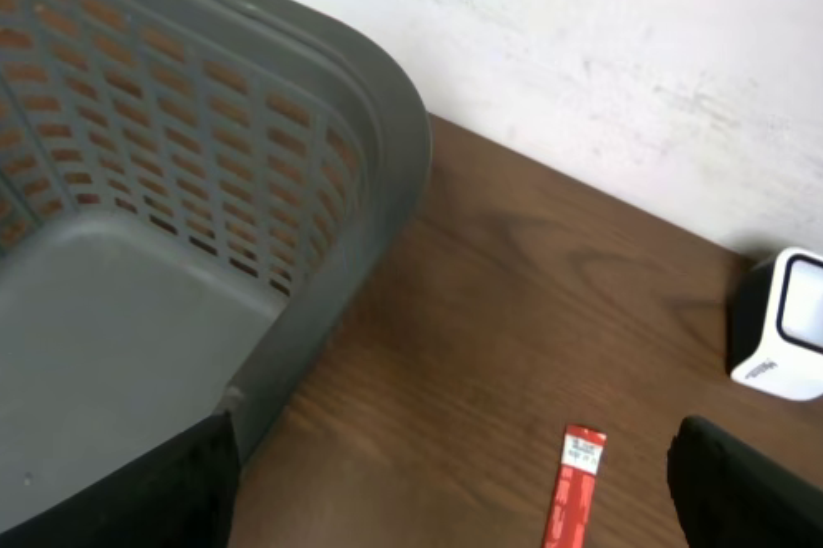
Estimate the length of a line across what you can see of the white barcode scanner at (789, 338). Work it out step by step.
Real span ~ 14.2 cm
Edge pixels: (781, 396), (802, 249)
Span in pixels = sqrt((802 - 781)**2 + (396 - 249)**2) = 148 px
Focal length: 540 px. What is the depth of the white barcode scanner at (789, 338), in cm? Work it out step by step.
Depth = focal length * real span / span in pixels = 540 * 14.2 / 148 = 51.8 cm
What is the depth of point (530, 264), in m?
0.532
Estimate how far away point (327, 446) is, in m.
0.411
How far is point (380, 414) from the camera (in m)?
0.431
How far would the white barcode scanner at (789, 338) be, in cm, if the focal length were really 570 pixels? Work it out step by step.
Depth = focal length * real span / span in pixels = 570 * 14.2 / 148 = 54.7 cm
